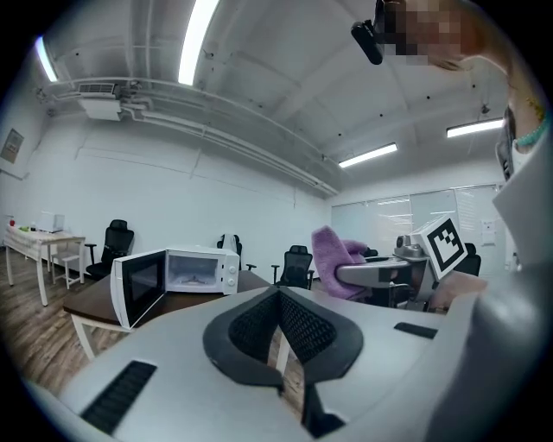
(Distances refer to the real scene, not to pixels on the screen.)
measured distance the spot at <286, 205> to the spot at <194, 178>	7 ft.
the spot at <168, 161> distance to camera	6 ft.
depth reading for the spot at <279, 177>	11 ft.
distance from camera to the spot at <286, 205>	11 ft.
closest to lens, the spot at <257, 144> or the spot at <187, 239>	The spot at <187, 239>.
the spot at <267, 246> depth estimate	9 ft.
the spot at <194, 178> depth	7 ft.
